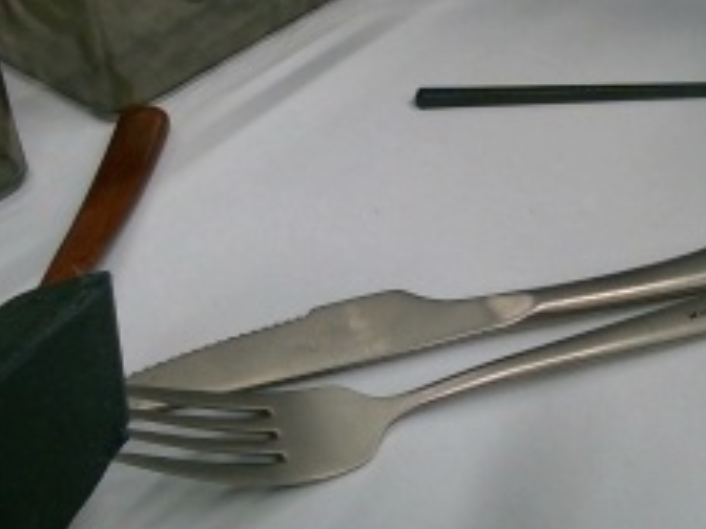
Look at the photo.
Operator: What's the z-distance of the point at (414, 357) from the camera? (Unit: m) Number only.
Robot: 0.177
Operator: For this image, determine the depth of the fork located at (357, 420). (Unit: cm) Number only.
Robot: 16.3
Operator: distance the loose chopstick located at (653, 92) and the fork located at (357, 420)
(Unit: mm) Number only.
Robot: 201
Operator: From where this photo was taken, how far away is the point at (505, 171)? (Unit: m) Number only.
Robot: 0.235
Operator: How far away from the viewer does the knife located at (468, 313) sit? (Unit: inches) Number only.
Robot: 7.3
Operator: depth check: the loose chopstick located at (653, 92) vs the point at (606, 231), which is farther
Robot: loose chopstick located at (653, 92)
